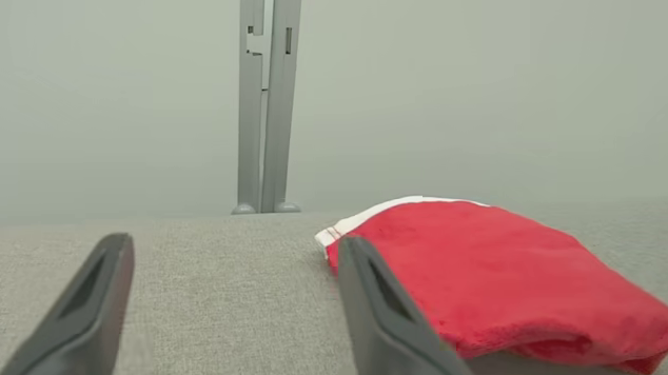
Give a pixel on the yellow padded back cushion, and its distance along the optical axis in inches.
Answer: I can't find the yellow padded back cushion in this picture.
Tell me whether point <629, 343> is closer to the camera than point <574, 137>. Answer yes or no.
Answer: yes
